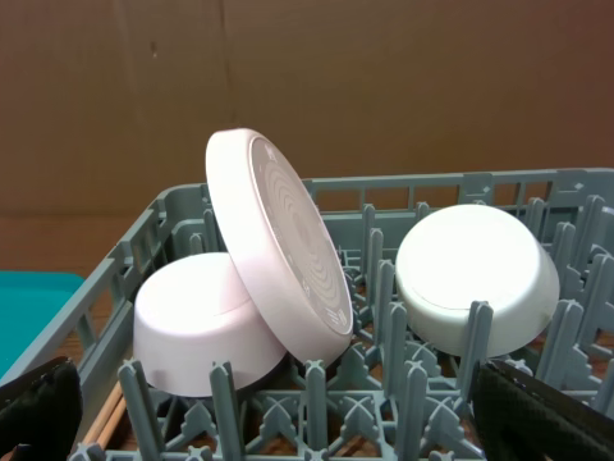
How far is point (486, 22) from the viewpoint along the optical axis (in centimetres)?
52.1

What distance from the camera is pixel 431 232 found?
33.0 cm

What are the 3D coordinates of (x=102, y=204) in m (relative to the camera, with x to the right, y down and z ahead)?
(-0.332, -0.043, 0.651)

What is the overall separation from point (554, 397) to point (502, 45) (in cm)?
56.1

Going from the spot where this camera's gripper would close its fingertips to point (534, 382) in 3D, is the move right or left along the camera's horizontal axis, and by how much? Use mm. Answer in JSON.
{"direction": "right", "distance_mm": 50}

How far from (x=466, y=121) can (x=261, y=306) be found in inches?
18.21

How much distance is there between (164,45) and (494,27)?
0.423 metres

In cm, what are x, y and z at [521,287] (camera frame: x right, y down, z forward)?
(14.0, 3.7, 28.2)

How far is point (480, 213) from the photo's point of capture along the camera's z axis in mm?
323

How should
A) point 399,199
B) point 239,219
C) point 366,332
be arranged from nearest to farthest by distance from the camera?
point 239,219
point 366,332
point 399,199

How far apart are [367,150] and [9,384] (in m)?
0.560

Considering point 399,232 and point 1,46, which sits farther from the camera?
point 1,46

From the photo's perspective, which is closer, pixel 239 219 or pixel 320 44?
pixel 239 219

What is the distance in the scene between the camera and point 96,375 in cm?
27.8

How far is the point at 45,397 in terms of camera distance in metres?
0.078

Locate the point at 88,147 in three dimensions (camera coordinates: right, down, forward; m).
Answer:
(-0.335, -0.127, 0.612)

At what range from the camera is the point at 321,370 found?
0.222m

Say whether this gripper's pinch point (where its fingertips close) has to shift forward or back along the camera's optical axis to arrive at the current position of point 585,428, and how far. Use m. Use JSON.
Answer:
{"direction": "back", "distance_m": 0.028}

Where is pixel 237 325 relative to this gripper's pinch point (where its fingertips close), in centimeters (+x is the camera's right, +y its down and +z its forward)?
(-3.7, 2.6, 16.4)

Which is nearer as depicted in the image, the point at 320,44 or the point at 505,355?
the point at 505,355

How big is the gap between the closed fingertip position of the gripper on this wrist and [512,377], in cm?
4.9

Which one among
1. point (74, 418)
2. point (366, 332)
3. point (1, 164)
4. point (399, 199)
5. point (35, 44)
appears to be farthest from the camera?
point (1, 164)

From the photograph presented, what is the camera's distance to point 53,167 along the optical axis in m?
0.629

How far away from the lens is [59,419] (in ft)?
0.271

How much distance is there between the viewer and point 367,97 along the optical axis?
0.565 m

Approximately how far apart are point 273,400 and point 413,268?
14.0 centimetres

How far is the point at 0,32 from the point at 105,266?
1.561ft
